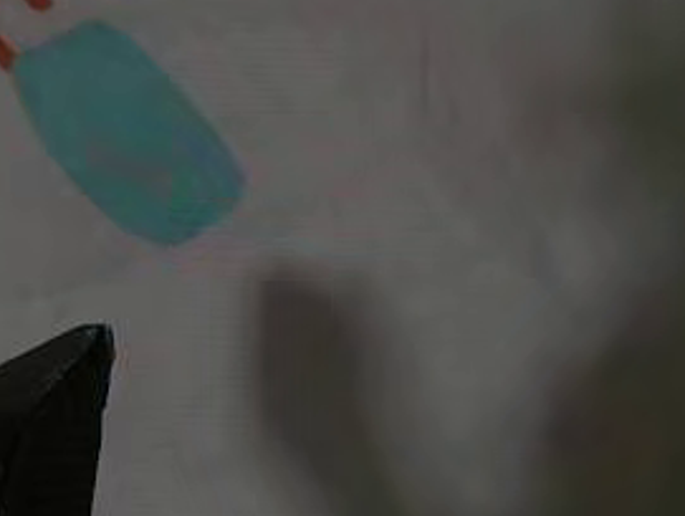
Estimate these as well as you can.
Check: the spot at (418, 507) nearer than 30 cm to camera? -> yes
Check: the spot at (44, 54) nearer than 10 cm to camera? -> no
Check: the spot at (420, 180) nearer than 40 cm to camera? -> yes
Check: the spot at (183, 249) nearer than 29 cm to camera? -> yes
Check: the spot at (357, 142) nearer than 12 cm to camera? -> no
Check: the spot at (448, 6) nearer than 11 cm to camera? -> no
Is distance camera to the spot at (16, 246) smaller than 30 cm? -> yes
